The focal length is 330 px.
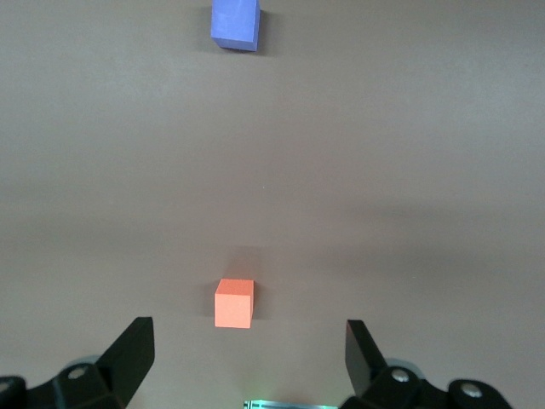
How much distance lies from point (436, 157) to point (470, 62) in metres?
0.15

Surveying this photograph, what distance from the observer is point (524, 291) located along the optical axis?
1.984ft

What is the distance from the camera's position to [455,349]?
0.64 meters

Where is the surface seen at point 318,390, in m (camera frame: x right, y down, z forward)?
(0.089, 0.379, 0.671)

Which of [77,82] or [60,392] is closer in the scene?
[60,392]

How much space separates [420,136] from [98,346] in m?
0.72

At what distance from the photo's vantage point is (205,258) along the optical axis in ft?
1.97

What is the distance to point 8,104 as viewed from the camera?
536 millimetres

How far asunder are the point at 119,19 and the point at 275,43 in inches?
9.54

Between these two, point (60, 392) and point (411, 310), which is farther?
point (411, 310)

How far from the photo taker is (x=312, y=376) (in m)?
0.66

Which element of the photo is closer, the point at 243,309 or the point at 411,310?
the point at 243,309

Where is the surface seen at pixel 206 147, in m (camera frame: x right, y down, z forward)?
(-0.114, -0.097, 0.549)

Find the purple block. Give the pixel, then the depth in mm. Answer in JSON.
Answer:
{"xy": [234, 23], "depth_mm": 447}

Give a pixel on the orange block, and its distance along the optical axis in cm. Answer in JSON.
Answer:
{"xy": [234, 303], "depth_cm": 56.1}

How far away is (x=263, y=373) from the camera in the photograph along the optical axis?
66.2 centimetres

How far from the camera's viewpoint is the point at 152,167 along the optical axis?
1.835ft

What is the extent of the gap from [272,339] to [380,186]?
0.36 metres

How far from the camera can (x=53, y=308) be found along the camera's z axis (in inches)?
24.89
